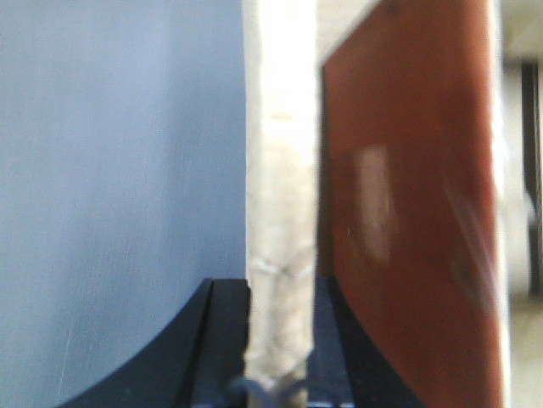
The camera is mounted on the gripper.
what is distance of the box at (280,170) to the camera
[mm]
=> 84 mm
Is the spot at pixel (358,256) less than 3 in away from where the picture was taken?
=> No
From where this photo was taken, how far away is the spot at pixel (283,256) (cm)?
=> 8.4 cm
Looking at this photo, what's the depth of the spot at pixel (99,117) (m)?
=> 0.397 m
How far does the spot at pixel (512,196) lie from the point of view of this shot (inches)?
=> 10.1 in
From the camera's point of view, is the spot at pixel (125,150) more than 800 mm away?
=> No
